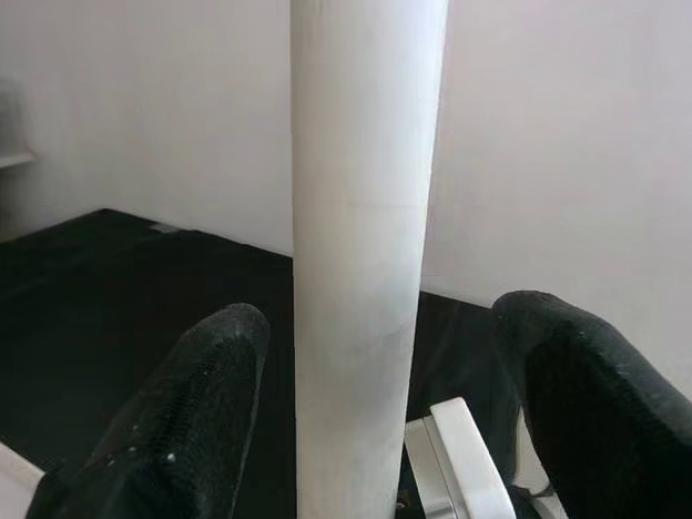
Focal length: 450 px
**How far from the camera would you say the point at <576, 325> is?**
7.5 cm.

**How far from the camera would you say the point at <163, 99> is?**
77.6 cm.

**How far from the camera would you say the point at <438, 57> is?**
8.4 cm.

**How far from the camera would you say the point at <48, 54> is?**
80.3 cm.

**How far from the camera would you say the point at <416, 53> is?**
7.9 cm.

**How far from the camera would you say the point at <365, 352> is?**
9.8 cm.

